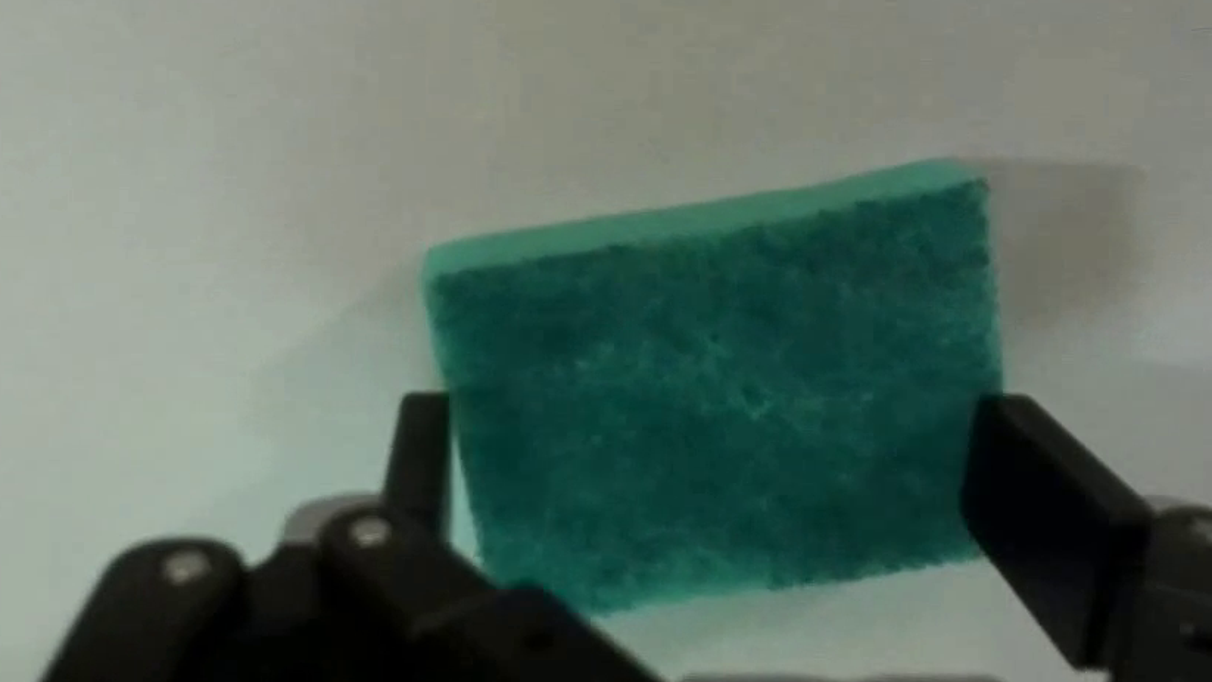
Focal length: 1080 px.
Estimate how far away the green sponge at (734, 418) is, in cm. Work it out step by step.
Physical size ≈ 6.0 cm
Edge pixels: (698, 204), (763, 586)
Size in the image = √((763 - 698)² + (586 - 204)²) = 387 px
Distance = focal length · physical size / size in the image = 1080 · 6.0 / 387 = 16.7 cm
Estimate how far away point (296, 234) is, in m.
0.174
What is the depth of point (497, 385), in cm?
15.8
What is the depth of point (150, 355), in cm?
18.0
